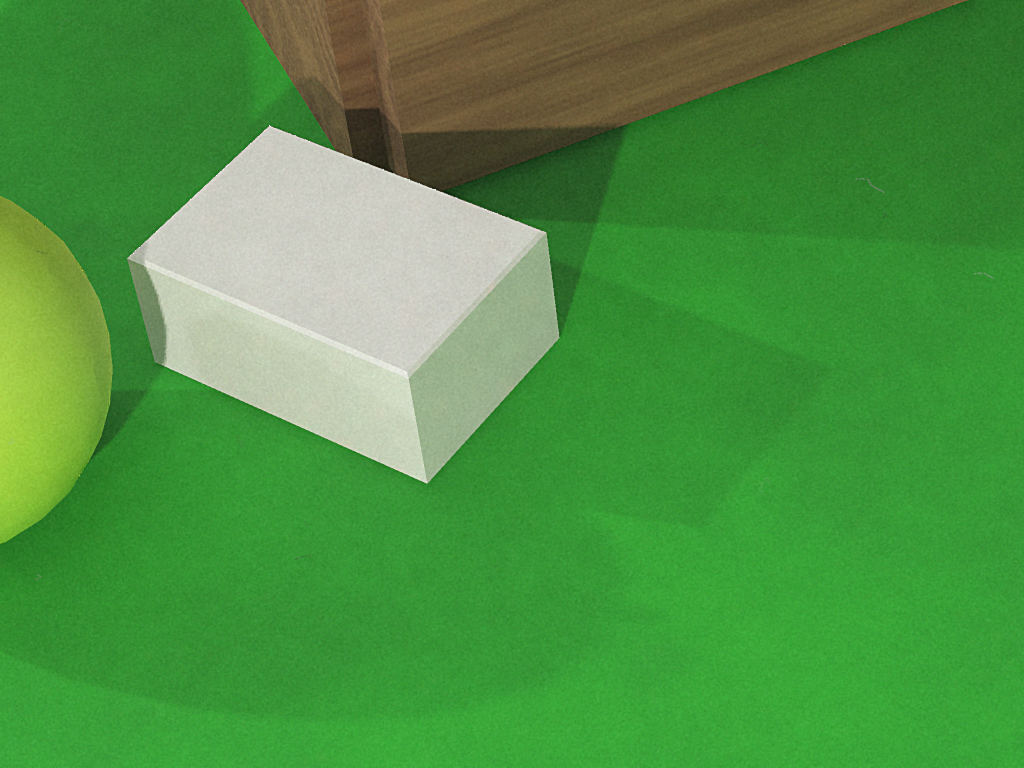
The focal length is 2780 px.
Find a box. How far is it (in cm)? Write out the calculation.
Location: (348, 300)
Edges: (171, 217), (524, 375)
Apparent size = sqrt((524 - 171)**2 + (375 - 217)**2) = 387 px
Actual size ~ 7.9 cm
Depth = focal length * actual size / apparent size = 2780 * 7.9 / 387 = 56.7 cm
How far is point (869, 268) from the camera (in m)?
0.581
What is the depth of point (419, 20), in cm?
57.5
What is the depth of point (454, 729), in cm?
50.6
